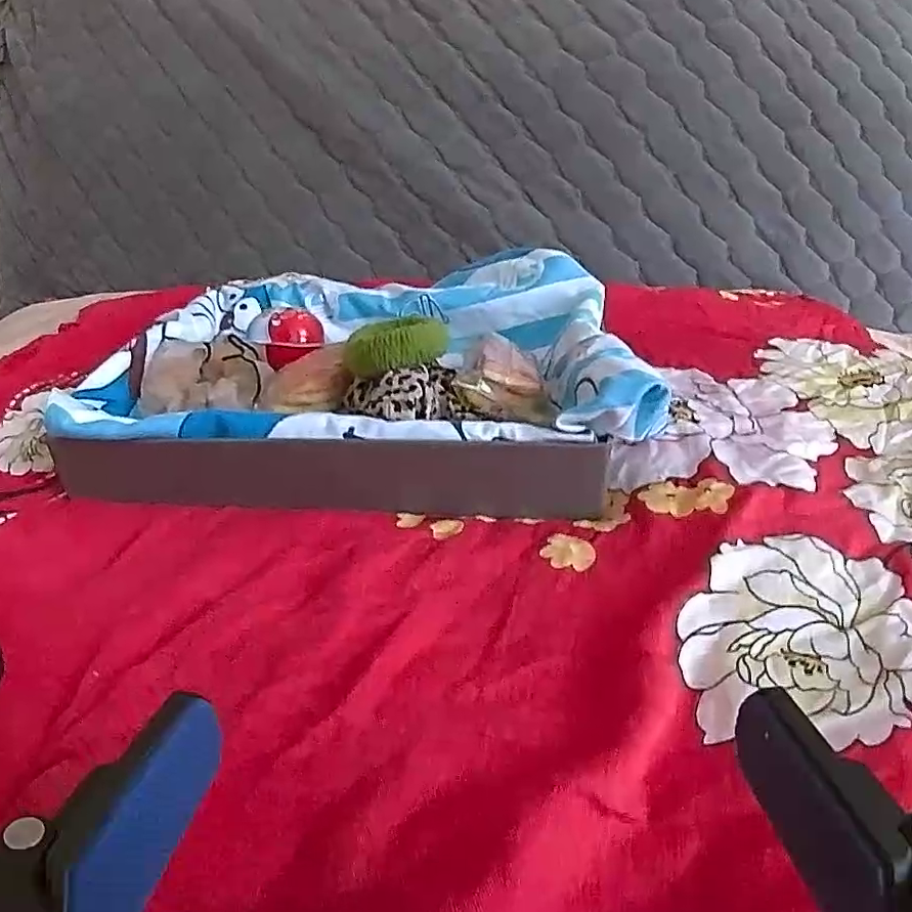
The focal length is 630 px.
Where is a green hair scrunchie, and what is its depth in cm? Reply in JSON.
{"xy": [396, 341], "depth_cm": 30.7}
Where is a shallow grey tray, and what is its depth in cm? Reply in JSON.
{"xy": [334, 482], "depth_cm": 27.9}
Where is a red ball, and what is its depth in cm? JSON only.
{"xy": [292, 331], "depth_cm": 39.2}
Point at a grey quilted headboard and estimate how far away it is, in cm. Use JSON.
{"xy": [590, 105], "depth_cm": 56.9}
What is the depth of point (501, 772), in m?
0.166
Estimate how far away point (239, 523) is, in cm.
27.7
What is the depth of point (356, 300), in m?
0.447
